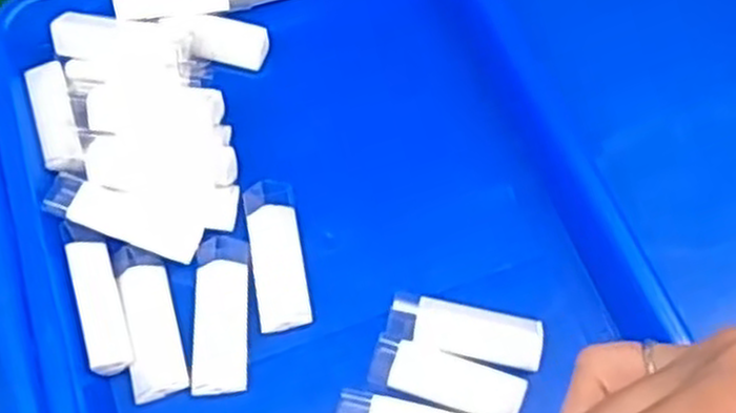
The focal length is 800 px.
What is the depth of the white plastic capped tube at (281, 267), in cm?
35.8
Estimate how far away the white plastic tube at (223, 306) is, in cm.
34.6
